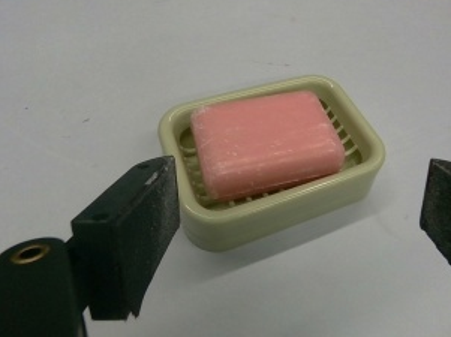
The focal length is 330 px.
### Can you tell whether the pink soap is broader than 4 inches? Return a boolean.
False

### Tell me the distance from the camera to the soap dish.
6.3 inches

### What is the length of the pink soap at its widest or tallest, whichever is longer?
3.0 inches

